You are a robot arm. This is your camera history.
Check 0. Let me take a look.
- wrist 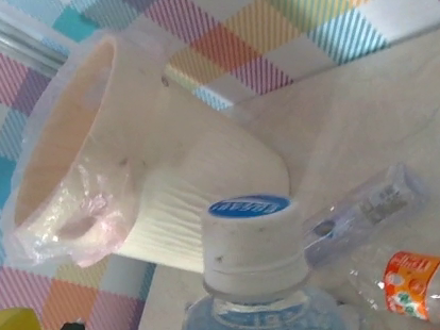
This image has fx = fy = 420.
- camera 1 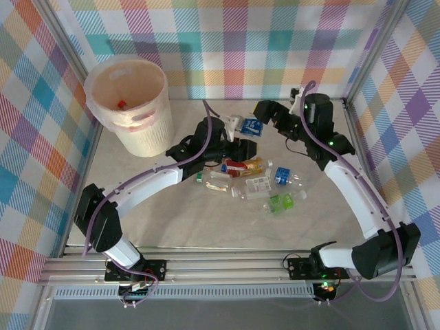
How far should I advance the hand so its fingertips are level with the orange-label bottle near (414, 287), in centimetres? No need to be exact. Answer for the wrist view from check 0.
21 centimetres
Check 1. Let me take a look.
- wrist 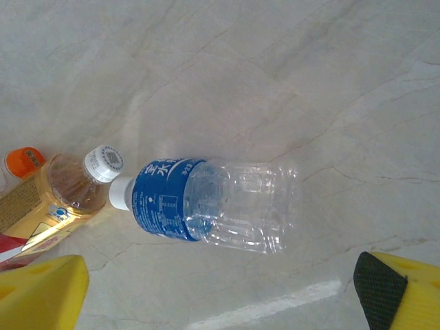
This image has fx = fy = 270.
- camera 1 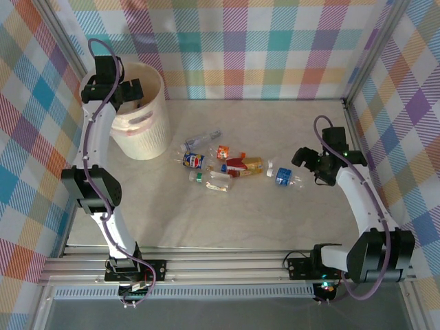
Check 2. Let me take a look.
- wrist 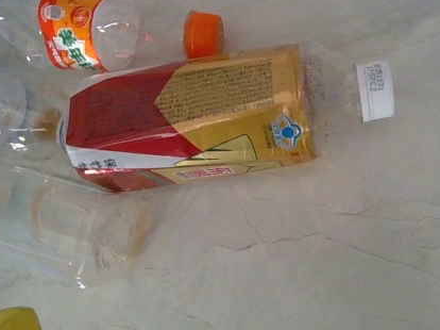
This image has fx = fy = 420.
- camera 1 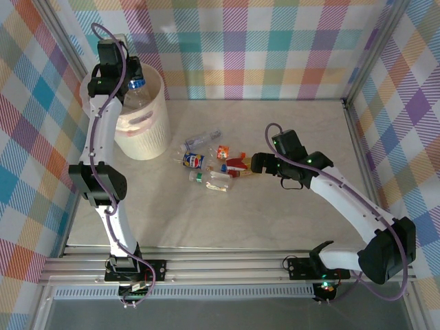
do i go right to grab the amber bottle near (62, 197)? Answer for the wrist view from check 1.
No
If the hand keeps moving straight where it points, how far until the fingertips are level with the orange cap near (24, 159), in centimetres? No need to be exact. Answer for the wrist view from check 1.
18 centimetres
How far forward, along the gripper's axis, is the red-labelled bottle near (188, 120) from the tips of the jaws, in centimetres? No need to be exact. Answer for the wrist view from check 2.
14 centimetres
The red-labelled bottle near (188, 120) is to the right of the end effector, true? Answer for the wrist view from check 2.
No
